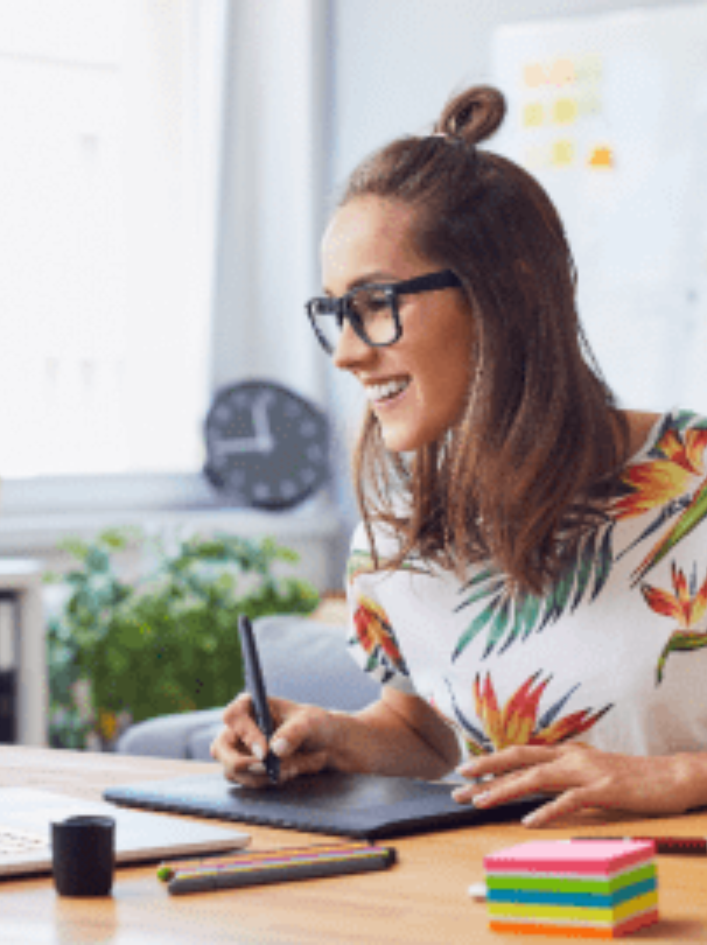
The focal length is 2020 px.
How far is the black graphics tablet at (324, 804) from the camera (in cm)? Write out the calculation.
Opposite edges: (106, 788), (514, 818)
Physical size parallel to the image plane ≈ 28.9 cm
Size in pixels = √((514 - 106)² + (818 - 788)²) = 409 px
Distance from the camera = focal length × physical size / size in pixels = 2020 × 28.9 / 409 = 142.7 cm
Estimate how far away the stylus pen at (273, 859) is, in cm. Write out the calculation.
Opposite edges: (156, 875), (383, 847)
Physical size parallel to the image plane ≈ 13.5 cm
Size in pixels = √((383 - 156)² + (875 - 847)²) = 229 px
Distance from the camera = focal length × physical size / size in pixels = 2020 × 13.5 / 229 = 119.1 cm
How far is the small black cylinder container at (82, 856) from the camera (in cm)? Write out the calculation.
Opposite edges: (82, 814), (82, 897)
Physical size parallel to the image plane ≈ 4.6 cm
Size in pixels = 897 - 814 = 83 px
Distance from the camera = focal length × physical size / size in pixels = 2020 × 4.6 / 83 = 112.0 cm
